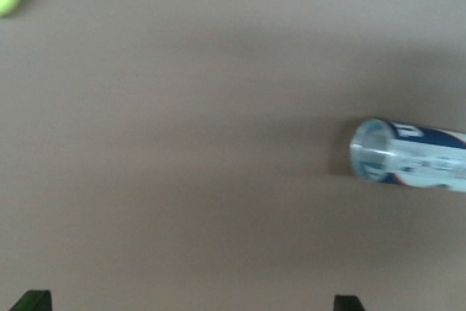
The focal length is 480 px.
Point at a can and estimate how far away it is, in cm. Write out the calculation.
Position in the image: (396, 153)
Edge pixels: (434, 186), (442, 130)
Apparent size = sqrt((442 - 434)**2 + (186 - 130)**2) = 57 px
Physical size ~ 6.8 cm
Distance = focal length * physical size / apparent size = 480 * 6.8 / 57 = 57.3 cm
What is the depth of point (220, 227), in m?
0.594
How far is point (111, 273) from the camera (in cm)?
57.8
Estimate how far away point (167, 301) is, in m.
0.610
